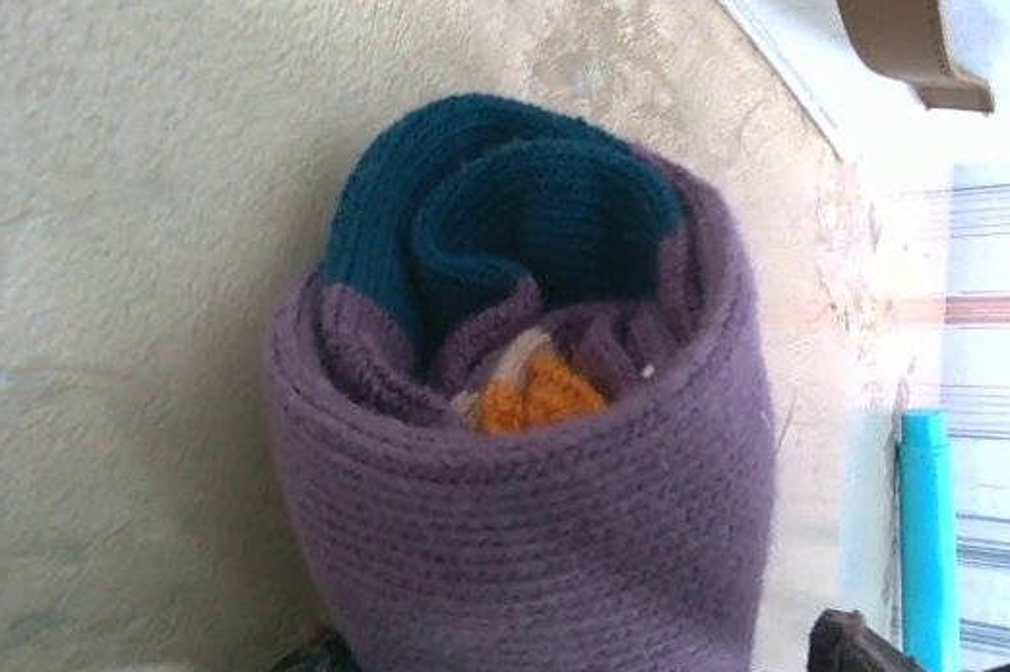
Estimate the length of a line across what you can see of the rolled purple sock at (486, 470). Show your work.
Physical span ~ 4.8 cm
Edge pixels: (280, 470), (772, 470)
Span in pixels = 772 - 280 = 492 px
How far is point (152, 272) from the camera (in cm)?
8.0
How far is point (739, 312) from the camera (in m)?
0.070
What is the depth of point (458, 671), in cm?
7.1
